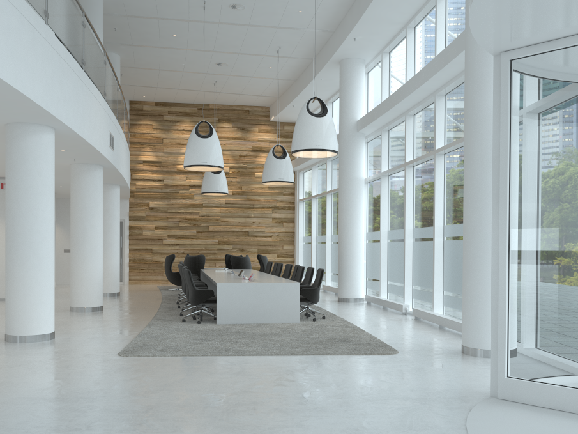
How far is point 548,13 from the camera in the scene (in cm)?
438

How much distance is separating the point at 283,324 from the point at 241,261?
23.7 ft

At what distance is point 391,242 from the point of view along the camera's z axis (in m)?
13.4

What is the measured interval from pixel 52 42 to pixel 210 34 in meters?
7.37

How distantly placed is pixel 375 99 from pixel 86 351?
33.4ft

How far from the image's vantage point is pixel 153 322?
32.9 feet

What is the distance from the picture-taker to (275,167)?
14.9 meters

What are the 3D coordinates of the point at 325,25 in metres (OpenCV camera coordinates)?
(0.87, -4.57, 13.95)

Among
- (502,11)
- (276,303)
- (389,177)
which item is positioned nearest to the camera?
(502,11)

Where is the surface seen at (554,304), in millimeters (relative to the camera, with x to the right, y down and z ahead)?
(2258, 745, 4795)

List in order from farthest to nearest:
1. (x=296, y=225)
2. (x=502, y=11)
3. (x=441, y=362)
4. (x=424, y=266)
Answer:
(x=296, y=225) → (x=424, y=266) → (x=441, y=362) → (x=502, y=11)

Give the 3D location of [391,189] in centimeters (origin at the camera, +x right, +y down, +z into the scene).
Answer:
(243, -64, 1350)

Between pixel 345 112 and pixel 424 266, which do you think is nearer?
pixel 424 266

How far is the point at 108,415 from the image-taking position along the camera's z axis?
14.6ft

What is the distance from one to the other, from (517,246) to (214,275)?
8366mm

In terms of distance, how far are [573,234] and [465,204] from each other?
2.67 metres

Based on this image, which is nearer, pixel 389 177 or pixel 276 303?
pixel 276 303

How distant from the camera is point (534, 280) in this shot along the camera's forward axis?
4.92 meters

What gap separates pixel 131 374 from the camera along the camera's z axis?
19.4 feet

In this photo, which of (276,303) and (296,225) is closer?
(276,303)

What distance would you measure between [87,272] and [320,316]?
16.2 feet

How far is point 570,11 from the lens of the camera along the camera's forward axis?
435 centimetres

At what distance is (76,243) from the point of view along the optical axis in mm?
11765
